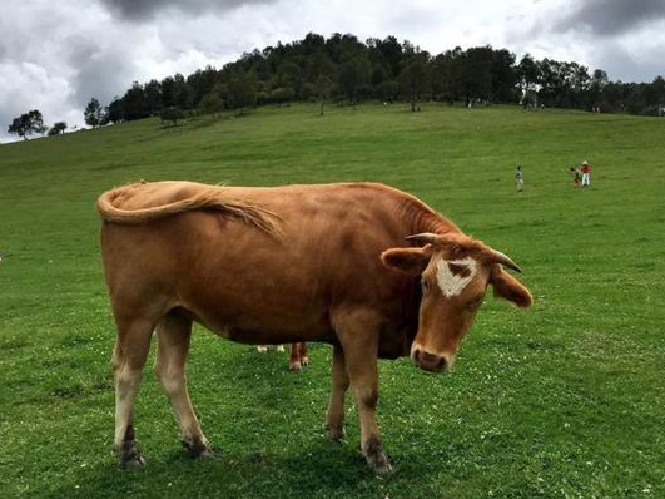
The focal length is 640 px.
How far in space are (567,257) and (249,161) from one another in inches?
2076

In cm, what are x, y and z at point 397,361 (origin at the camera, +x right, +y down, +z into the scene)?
(119, 204, 1165)

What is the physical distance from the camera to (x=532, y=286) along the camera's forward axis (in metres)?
19.4

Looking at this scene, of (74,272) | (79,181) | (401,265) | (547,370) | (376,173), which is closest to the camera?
(401,265)

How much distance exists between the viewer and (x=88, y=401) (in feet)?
35.1

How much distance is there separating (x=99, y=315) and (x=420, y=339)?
541 inches

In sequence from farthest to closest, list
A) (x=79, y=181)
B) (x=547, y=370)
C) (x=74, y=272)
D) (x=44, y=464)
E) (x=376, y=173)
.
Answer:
(x=79, y=181), (x=376, y=173), (x=74, y=272), (x=547, y=370), (x=44, y=464)

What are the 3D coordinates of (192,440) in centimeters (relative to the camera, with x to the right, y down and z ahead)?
(-180, 245, 822)

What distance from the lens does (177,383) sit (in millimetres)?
8345

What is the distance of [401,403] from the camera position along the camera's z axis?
31.7ft

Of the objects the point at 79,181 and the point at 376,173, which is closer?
the point at 376,173

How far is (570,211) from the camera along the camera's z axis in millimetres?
35710

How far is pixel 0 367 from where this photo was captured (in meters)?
12.7

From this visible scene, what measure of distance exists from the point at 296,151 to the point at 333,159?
9302 mm

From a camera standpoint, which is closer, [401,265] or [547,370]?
[401,265]

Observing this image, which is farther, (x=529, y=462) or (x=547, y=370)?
(x=547, y=370)

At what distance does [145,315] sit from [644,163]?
5359 centimetres

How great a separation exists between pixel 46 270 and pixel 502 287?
29.4 metres

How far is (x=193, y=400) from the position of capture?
1036cm

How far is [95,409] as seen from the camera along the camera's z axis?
1032 cm

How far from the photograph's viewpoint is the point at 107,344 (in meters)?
14.1

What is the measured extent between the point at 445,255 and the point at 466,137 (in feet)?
235

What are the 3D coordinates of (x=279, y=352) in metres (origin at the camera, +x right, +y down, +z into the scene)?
(-1.04, 2.04, 12.63)
